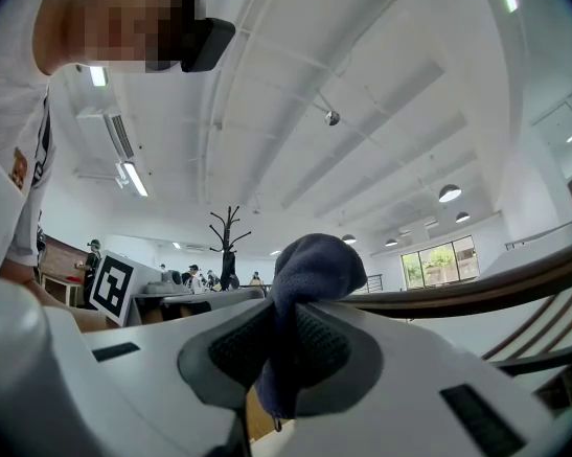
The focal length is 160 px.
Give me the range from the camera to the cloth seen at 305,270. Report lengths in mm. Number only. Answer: 105
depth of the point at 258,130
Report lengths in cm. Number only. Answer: 303.7
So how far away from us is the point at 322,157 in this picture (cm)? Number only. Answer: 395.5
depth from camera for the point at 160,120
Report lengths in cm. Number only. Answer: 229.2
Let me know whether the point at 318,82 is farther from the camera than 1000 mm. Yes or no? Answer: Yes
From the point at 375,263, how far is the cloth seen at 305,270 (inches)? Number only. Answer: 312.9
